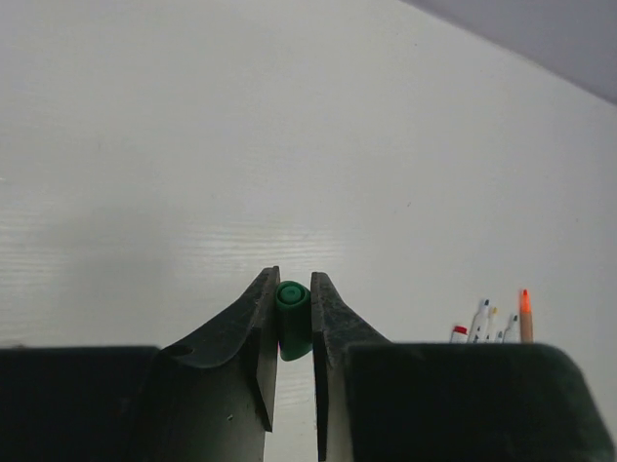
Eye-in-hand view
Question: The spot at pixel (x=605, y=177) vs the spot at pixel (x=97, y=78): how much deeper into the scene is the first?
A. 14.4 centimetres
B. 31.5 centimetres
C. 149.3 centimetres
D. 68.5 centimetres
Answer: B. 31.5 centimetres

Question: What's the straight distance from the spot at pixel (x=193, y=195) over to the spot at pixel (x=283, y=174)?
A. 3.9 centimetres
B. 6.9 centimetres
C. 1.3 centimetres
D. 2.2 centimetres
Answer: B. 6.9 centimetres

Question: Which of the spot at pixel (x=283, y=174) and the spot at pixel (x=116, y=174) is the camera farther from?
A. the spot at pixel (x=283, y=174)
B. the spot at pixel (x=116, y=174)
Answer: A. the spot at pixel (x=283, y=174)

